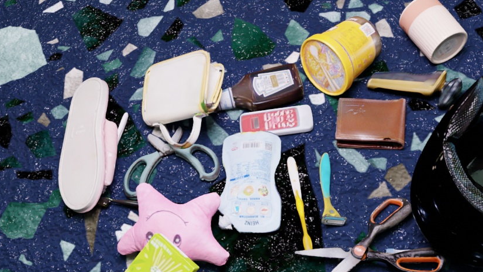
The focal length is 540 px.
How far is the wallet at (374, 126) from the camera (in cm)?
96.6
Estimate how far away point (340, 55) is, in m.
0.946
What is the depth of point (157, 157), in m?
0.973
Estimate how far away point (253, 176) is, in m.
0.915
